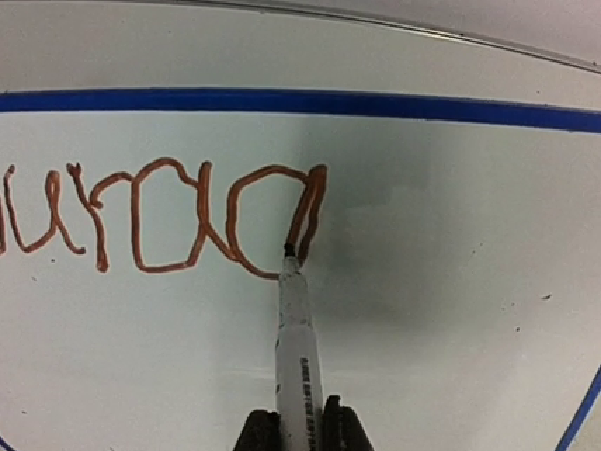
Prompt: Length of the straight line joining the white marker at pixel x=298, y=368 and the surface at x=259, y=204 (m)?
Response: 0.052 m

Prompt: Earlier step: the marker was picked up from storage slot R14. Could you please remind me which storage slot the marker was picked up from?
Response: The marker was picked up from storage slot R14.

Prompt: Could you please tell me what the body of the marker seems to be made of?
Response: The marker's body seems to be made of plastic.

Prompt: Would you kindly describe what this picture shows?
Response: A white marker held at the bottom of the view is touching reddish-brown handwritten letters on a white surface with blue lines.

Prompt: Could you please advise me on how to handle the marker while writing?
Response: Please hold it steadily by its body and press the tip only lightly against the surface.

